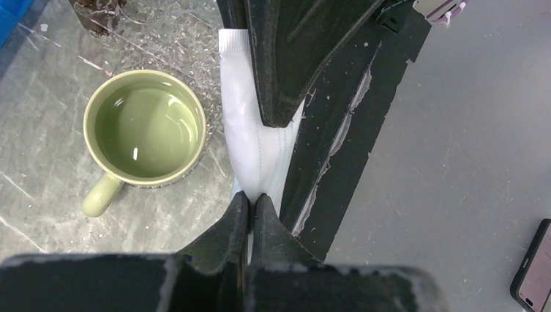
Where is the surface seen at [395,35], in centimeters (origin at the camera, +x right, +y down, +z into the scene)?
(16.3, -16.4, 43.5)

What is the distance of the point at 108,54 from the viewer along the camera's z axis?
31.8cm

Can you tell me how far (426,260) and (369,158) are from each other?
17.5 cm

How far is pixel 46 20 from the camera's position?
0.984 ft

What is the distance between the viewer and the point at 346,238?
402mm

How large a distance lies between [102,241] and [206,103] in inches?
7.04

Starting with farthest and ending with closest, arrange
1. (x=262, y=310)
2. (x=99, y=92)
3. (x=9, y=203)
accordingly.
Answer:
(x=9, y=203)
(x=99, y=92)
(x=262, y=310)

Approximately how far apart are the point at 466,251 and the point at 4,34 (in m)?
0.612

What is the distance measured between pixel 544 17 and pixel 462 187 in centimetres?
34.0

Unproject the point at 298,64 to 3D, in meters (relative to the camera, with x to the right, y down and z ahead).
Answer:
(0.008, -0.032, 0.113)

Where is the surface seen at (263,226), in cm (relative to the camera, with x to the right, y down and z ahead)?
(-0.4, 2.2, 9.9)

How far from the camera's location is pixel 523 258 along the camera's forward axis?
1.703 feet

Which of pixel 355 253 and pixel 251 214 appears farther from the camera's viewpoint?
pixel 355 253

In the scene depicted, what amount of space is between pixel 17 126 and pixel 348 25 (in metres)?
0.321

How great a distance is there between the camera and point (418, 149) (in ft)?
1.461

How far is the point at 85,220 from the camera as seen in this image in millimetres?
306

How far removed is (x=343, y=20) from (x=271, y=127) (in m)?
0.048

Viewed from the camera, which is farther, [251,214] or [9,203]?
[9,203]

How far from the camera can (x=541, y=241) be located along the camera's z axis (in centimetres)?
52.1

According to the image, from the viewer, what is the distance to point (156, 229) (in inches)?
12.94

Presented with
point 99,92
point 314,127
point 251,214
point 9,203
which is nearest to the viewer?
point 251,214

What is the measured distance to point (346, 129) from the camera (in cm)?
40.5

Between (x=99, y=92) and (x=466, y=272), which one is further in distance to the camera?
(x=466, y=272)
